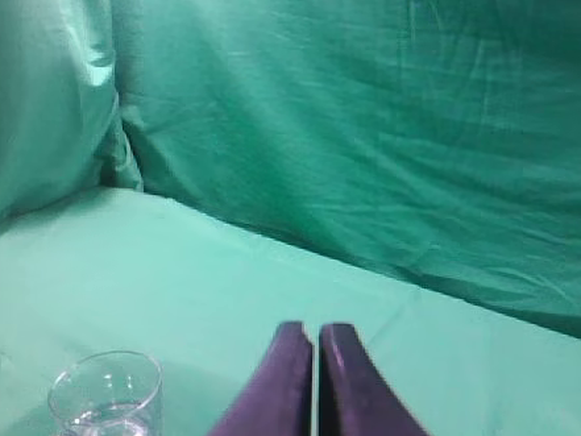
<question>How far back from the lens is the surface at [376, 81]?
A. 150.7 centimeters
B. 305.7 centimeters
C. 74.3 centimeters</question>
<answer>C.</answer>
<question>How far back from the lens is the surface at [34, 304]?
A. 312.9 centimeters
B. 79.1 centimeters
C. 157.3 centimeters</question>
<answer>B.</answer>
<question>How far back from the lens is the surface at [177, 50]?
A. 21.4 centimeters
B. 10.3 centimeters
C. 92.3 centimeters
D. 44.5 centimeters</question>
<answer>C.</answer>
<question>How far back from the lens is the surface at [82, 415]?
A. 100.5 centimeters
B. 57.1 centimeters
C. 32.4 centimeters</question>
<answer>B.</answer>
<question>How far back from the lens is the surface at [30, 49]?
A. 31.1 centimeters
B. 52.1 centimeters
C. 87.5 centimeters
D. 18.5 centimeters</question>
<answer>C.</answer>
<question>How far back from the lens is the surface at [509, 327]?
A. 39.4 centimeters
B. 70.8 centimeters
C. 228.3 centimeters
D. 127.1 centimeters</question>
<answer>B.</answer>
